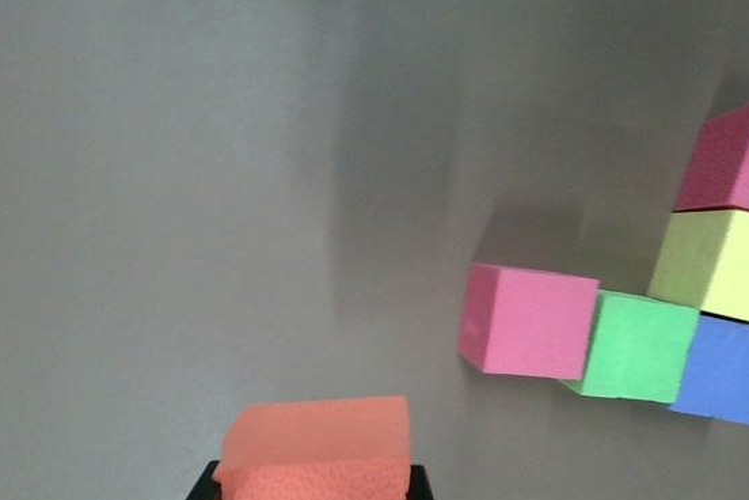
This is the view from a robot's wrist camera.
Tell me the width of the small pink foam block at [527, 317] in the real world. Measure in cm. Tell me briefly.
Answer:
Somewhere near 7.7 centimetres.
How far off is the yellow foam block at [717, 268] from whoever took this picture (cm)? Answer in a sentence.
Answer:
Its depth is about 29.9 centimetres.
Which of the small pink foam block at [527, 317] and the orange block at [312, 473] is the camera farther from? Answer in a sentence.
Answer:
The small pink foam block is farther.
